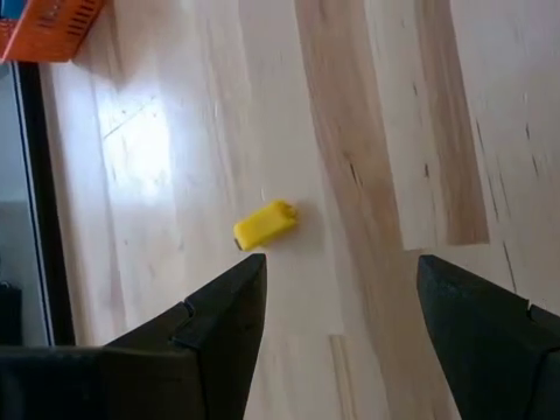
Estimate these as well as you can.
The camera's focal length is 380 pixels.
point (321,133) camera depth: 231 mm
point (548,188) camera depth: 163 mm
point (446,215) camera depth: 190 mm
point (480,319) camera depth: 71 mm
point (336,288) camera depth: 229 mm
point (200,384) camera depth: 62 mm
